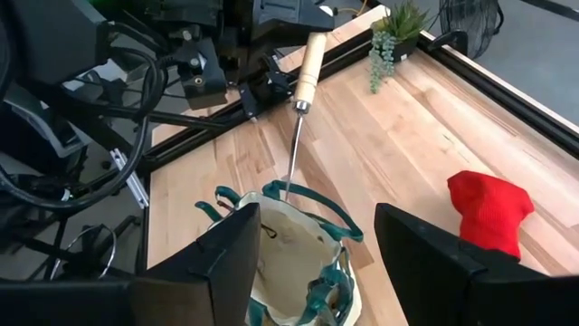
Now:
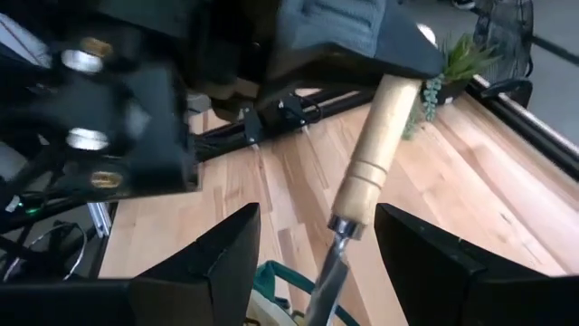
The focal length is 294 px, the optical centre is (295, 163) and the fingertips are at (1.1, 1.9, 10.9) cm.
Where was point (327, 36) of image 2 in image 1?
[274, 16]
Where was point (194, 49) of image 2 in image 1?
[219, 32]
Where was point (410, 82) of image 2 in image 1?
[321, 34]
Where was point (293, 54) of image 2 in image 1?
[259, 27]
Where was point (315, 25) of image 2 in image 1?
[268, 13]
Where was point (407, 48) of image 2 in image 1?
[315, 17]
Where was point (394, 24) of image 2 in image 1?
[306, 7]
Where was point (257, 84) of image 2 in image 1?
[246, 48]
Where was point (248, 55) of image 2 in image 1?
[241, 34]
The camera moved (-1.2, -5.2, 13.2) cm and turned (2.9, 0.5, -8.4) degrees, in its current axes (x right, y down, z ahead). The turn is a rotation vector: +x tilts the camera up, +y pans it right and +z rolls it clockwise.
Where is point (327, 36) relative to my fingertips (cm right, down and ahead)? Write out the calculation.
Match in image 1: (274, 16)
Lens distortion: small, but the point shifts too little to triangulate reliably
Estimated depth ≈ 9.9 cm
Right of the camera = (x - centre x) * depth / focal length = (327 - 295) * 9.9 / 294 = 1.1 cm
Down from the camera = (y - centre y) * depth / focal length = (36 - 163) * 9.9 / 294 = -4.3 cm
Offset = (right, down, depth) - fingertips = (1.1, -4.3, 9.9) - (1.1, 1.9, 10.9) = (0.0, -6.2, -1.0) cm
Would the fingertips close on that exact spot? no
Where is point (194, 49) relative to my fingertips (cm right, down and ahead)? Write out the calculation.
Match in image 1: (219, 32)
Lens distortion: small
With the camera's turn undone = (219, 32) rotated by (-2.9, -0.5, 8.4) degrees = (236, 40)
Parallax in x = 236 - 194 = 42 px
Pixels from centre = 236 - 295 = -59 px
Depth = (focal length * move right - pixels from centre * move ahead) / parallax = (294 * (-1.2) - (-59) * 13.2) / 42 = (-352.8 - (-778.8)) / 42 = 426 / 42 = 10.1 cm
Right of the camera = (x - centre x) * depth / focal length = (194 - 295) * 10.1 / 294 = -3.5 cm
Down from the camera = (y - centre y) * depth / focal length = (49 - 163) * 10.1 / 294 = -3.9 cm
Offset = (right, down, depth) - fingertips = (-3.5, -3.9, 10.1) - (1.1, 1.9, 10.9) = (-4.6, -5.8, -0.8) cm
Would the fingertips close on that exact spot? no
